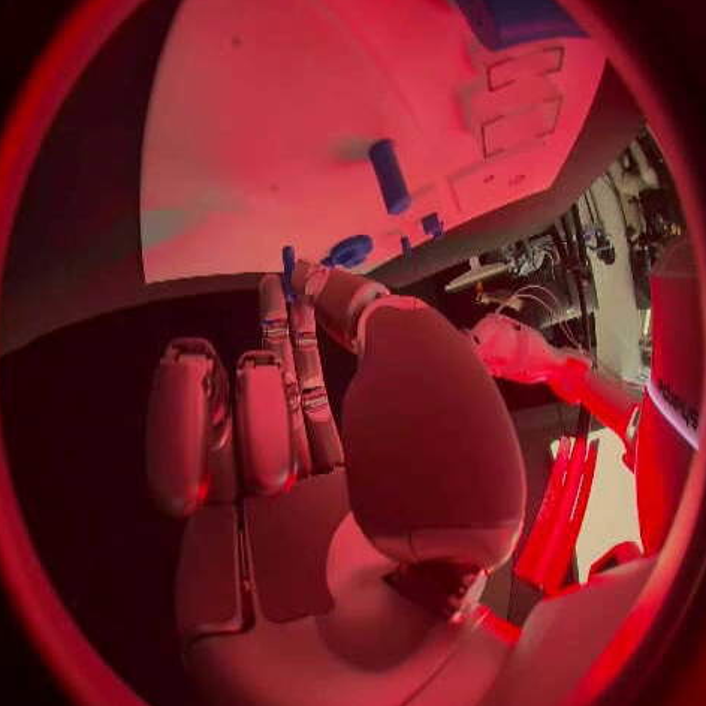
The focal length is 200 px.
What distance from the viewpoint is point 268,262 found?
0.743 ft

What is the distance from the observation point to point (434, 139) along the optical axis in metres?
0.111

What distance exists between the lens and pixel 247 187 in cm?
10.5

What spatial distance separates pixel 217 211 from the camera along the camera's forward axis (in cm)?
11.1

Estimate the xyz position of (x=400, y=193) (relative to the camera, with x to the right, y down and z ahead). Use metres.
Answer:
(0.028, -0.075, 0.103)

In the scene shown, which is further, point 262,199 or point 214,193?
point 262,199

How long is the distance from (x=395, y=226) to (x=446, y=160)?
11.3 centimetres

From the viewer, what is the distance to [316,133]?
8.6 centimetres

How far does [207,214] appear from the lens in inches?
4.26

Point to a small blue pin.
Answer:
[286, 261]

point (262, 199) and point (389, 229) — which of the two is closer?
point (262, 199)

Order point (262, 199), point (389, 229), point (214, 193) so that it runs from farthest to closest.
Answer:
1. point (389, 229)
2. point (262, 199)
3. point (214, 193)

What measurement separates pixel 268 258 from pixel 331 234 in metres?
0.078

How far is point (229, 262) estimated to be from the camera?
0.185 m

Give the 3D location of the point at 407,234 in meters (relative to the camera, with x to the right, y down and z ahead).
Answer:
(0.084, -0.146, 0.283)

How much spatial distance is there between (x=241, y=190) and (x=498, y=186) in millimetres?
275

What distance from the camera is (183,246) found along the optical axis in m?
0.121

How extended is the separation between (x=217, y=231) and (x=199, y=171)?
0.061 meters
